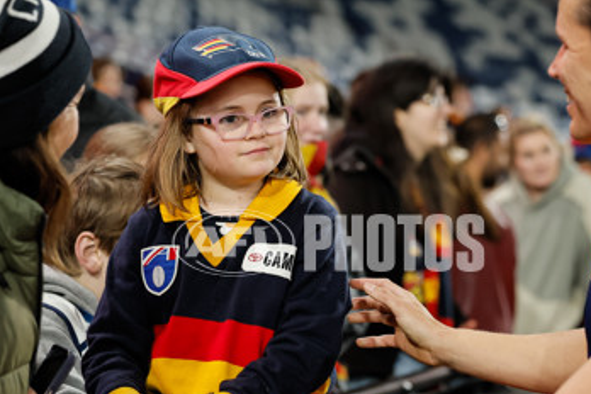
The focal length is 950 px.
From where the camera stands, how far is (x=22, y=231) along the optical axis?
52.9 inches

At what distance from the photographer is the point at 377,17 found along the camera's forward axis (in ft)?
56.8

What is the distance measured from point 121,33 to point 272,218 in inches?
398

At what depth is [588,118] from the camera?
4.68 feet

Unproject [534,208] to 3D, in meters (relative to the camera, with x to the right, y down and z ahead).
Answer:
(1.25, 0.06, 4.95)

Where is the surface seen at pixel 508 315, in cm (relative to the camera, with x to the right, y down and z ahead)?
(98, 54, 429)

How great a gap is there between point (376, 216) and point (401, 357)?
21.5 inches

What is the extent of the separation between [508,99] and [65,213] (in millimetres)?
14891

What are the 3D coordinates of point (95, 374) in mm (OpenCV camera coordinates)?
(-382, 340, 1820)

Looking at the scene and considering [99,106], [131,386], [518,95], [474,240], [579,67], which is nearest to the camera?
[579,67]

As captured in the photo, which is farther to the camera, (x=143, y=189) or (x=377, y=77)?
(x=377, y=77)

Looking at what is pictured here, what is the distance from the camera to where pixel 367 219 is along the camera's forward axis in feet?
11.2

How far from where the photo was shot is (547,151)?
492cm

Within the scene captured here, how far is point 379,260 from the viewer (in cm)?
339

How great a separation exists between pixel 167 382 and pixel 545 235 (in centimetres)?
335

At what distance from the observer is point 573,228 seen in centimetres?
471

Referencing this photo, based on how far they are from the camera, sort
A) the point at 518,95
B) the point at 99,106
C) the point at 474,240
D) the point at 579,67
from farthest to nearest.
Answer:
the point at 518,95, the point at 474,240, the point at 99,106, the point at 579,67

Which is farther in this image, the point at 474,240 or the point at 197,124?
the point at 474,240

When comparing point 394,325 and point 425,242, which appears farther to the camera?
point 425,242

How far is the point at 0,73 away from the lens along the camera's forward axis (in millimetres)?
1371

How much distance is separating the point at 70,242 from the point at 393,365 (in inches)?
57.6

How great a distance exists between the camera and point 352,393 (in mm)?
2636

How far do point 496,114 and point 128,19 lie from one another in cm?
768
